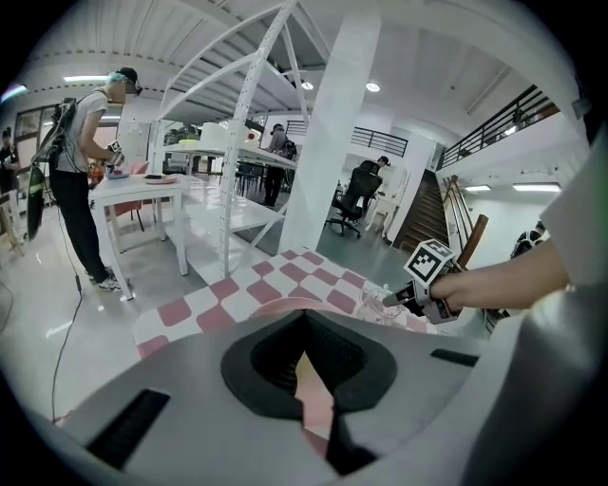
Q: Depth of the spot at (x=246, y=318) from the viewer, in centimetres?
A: 27.6 centimetres.
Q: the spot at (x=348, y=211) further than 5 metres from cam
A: No.
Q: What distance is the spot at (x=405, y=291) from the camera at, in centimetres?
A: 26.6 centimetres.
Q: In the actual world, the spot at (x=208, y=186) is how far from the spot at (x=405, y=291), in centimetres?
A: 192.9 centimetres.
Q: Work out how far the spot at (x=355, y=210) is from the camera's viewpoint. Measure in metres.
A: 1.997 metres.
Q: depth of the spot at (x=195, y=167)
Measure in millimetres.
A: 4141 millimetres.
